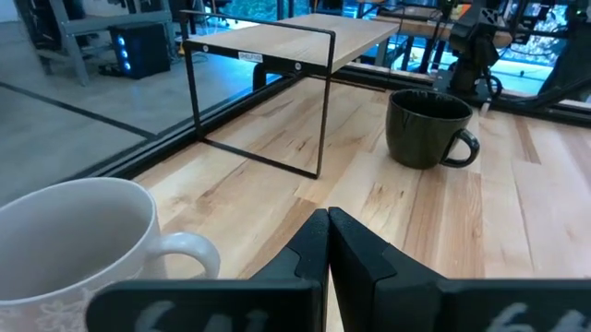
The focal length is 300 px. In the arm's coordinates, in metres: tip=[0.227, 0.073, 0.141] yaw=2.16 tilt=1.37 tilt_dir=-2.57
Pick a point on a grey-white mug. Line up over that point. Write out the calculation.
Grey-white mug: at (75, 241)
Going straight down, the gripper lands: below the picture
Error right in the picture ≈ -0.174 m
Error up in the picture ≈ 0.082 m
Picture right, in the arm's axes = (cos(yaw), sin(yaw)) = (cos(2.16), sin(2.16)) = (-0.556, 0.831)
Picture up, in the arm's axes = (-sin(yaw), cos(yaw)) = (-0.831, -0.556)
Move = error right * picture right + error up * picture up = -0.174 * (-0.556, 0.831) + 0.082 * (-0.831, -0.556) = (0.029, -0.190) m
Goal = tip + move = (0.227, 0.073) + (0.029, -0.190) = (0.256, -0.117) m
Length of the move = sqrt(0.029^2 + (-0.190)^2) = 0.192 m
Already lined up (within 0.02 m)? 0.192 >= 0.02, so no
